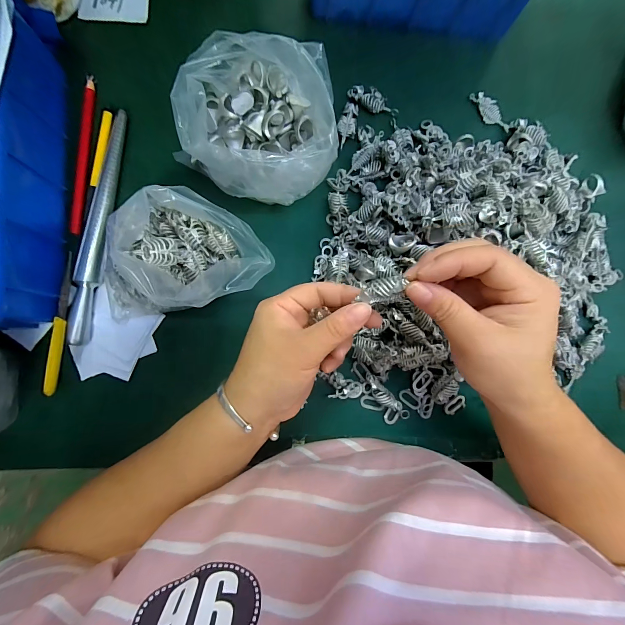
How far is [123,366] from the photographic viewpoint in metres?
0.306

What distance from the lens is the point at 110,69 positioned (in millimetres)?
332

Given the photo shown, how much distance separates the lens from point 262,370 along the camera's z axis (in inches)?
7.95

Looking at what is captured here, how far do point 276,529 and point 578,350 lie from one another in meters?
0.342

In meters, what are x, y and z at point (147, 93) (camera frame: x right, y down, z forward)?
(-0.178, -0.238, 0.340)

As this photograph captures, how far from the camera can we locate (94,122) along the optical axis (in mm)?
327

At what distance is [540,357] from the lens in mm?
188

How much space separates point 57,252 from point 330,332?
0.953 feet

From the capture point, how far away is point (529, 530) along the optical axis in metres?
0.177

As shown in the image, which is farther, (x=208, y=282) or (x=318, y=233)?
(x=318, y=233)

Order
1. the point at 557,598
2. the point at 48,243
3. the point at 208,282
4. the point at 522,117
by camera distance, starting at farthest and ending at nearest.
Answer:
the point at 522,117, the point at 48,243, the point at 208,282, the point at 557,598

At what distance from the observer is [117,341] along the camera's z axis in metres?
0.310

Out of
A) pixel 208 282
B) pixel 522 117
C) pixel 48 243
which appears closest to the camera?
pixel 208 282

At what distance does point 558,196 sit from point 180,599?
0.402m

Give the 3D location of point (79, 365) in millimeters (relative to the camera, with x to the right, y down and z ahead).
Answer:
(-231, 53, 311)

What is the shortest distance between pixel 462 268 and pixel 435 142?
22.6 centimetres

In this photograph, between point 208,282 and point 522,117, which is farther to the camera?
point 522,117

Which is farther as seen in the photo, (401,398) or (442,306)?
(401,398)

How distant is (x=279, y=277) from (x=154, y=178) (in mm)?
168

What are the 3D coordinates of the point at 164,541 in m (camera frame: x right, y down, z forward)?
(-0.085, 0.131, 0.179)

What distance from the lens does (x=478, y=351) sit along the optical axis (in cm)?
18.7

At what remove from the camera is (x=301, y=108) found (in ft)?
0.970

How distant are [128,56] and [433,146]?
0.341m
